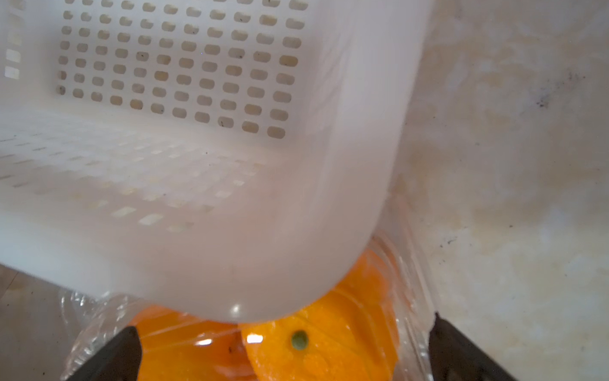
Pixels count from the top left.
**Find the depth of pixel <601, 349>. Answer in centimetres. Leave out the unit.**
16.0

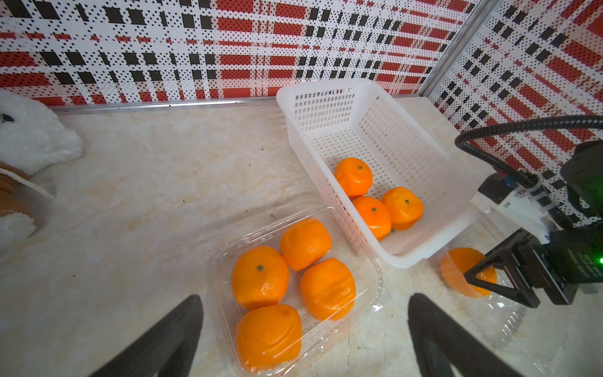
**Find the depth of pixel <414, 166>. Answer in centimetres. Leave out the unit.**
45.3

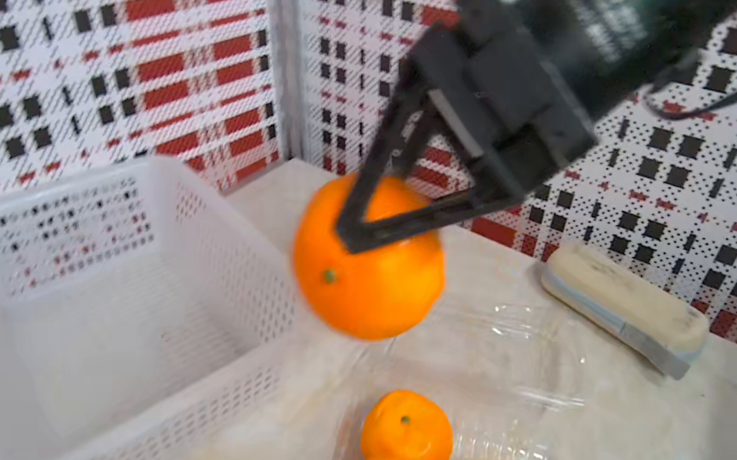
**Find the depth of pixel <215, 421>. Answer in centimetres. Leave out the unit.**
43.1

